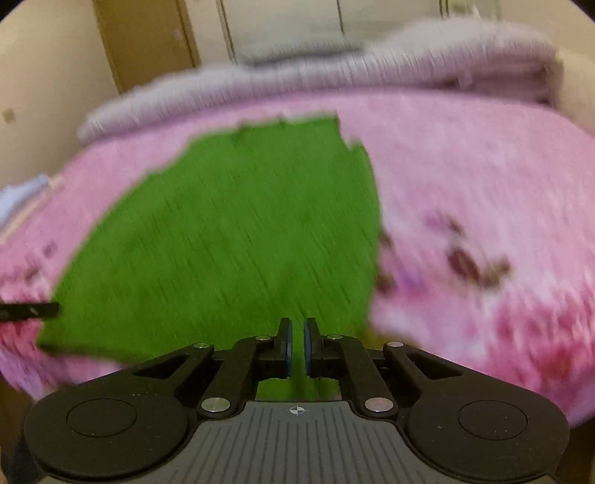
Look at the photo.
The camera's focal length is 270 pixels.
Depth of the surface at (137, 241) from the viewer?
A: 187mm
B: 507mm
C: 308mm
C: 308mm

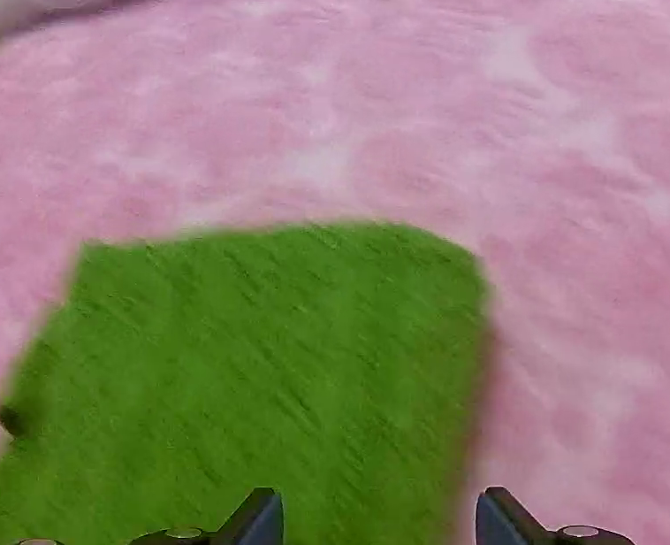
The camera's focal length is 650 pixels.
Depth of the surface at (269, 109) from the viewer?
A: 1042mm
B: 479mm
B: 479mm

